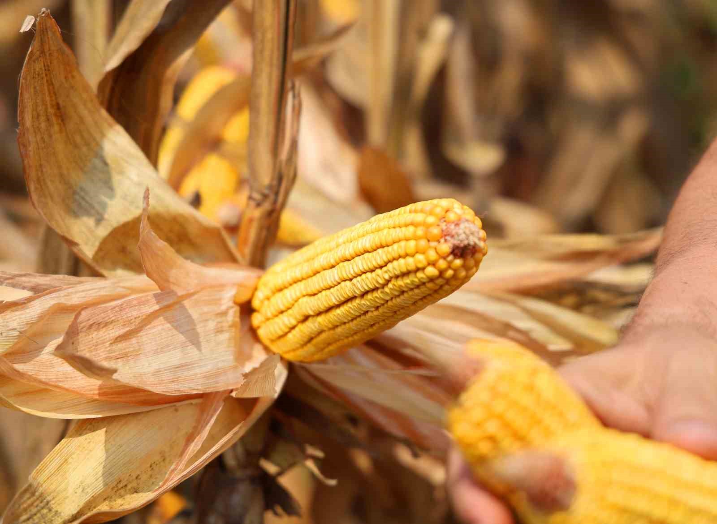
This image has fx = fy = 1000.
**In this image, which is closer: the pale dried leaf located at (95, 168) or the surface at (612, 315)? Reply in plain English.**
The pale dried leaf located at (95, 168) is nearer the lens.

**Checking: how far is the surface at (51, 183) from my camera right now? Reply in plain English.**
52.6 centimeters or so.

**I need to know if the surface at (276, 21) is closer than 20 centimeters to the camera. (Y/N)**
N

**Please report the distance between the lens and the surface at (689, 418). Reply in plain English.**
Roughly 39.0 centimeters from the viewpoint.

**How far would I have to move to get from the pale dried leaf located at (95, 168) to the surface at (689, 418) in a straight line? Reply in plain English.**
Just about 33.1 centimeters.

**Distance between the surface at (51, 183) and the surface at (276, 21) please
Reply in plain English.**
14.8 centimeters or so.

